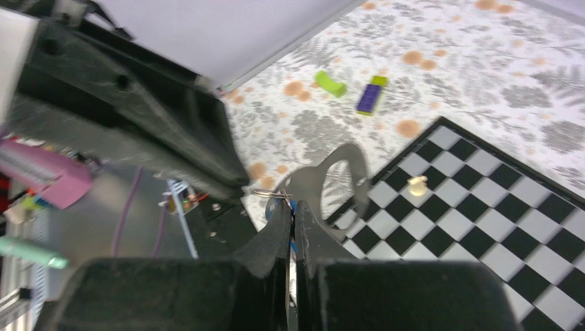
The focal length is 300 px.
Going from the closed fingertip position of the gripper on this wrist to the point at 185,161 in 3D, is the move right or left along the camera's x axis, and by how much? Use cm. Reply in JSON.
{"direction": "left", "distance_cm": 5.7}

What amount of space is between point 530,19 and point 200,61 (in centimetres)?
73.6

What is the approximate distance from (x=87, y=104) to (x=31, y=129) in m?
0.028

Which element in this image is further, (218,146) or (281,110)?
(281,110)

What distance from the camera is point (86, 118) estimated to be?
15.1 centimetres

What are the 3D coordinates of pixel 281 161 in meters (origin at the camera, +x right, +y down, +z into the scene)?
(-0.029, -0.015, 0.604)

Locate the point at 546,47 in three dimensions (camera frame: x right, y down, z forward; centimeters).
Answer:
(45.9, -22.2, 54.0)

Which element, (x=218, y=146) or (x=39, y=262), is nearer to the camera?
(x=218, y=146)

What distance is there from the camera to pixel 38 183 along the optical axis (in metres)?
0.684

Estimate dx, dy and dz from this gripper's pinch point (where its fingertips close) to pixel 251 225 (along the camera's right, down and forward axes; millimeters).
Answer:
(-80, 87, 404)

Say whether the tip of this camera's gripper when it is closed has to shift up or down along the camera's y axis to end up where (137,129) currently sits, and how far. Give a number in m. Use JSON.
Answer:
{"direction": "up", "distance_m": 0.039}

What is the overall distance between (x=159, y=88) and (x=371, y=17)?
2.288 ft

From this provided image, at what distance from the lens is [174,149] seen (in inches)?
6.13

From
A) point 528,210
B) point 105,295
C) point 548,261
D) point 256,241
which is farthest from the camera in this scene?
point 528,210

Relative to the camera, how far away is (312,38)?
75.9 centimetres

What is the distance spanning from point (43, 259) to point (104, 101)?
2.329ft

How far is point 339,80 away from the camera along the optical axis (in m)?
0.660

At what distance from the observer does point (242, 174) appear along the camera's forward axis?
16.1 cm

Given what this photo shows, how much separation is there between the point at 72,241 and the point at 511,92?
962 millimetres

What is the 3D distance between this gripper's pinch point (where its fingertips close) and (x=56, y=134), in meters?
0.125

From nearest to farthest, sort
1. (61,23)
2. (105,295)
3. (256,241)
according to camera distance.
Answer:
1. (105,295)
2. (256,241)
3. (61,23)

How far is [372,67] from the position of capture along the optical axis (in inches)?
25.45

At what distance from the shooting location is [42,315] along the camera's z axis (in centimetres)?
58.7

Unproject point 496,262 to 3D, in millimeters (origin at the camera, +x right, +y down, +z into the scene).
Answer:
(266, 123, 390)

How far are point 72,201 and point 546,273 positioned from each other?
37.42 inches

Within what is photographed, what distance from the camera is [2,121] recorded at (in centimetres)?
13.9

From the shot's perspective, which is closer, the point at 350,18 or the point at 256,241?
the point at 256,241
